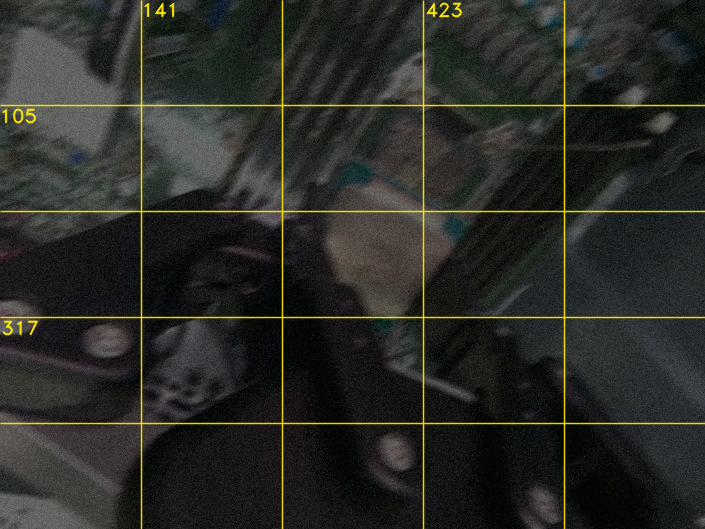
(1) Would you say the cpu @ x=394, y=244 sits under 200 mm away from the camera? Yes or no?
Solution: yes
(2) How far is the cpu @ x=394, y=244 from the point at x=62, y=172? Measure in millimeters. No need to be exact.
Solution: 188 mm
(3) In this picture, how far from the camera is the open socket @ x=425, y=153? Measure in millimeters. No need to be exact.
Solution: 217 mm
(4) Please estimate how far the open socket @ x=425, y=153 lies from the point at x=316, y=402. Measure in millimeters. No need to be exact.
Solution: 170 mm
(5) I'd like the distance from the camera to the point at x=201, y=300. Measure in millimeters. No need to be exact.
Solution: 100 mm
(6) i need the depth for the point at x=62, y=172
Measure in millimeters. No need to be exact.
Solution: 224 mm
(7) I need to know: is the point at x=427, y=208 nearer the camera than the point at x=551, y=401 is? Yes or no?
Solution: no
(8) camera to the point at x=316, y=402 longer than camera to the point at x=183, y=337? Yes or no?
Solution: no
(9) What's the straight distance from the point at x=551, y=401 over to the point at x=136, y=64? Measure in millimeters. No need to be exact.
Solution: 160 mm
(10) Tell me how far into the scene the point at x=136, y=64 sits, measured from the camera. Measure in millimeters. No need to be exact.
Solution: 142 mm
